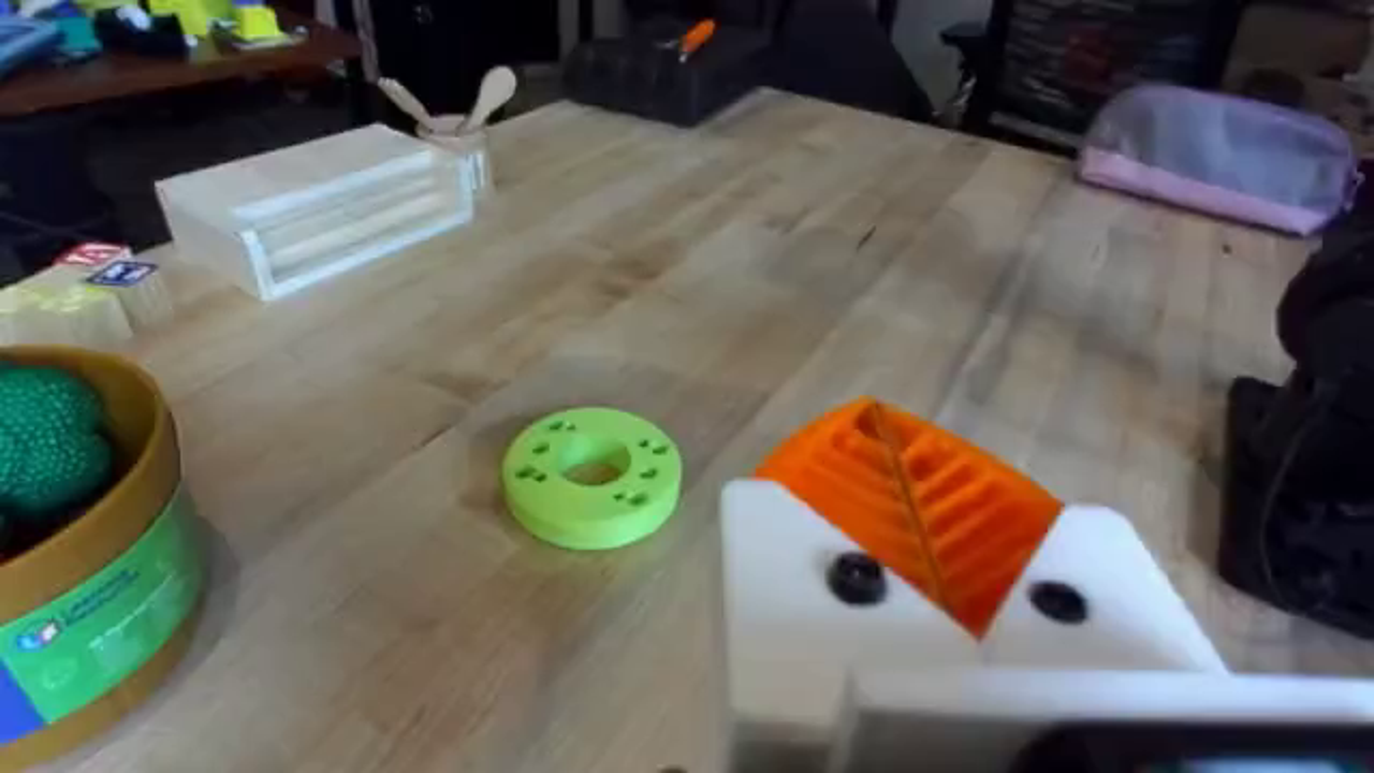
the lime-green perforated disc at (593, 462) span across: 87mm
closest to lens, the lime-green perforated disc at (593, 462) or the pale wooden box at (284, 215): the lime-green perforated disc
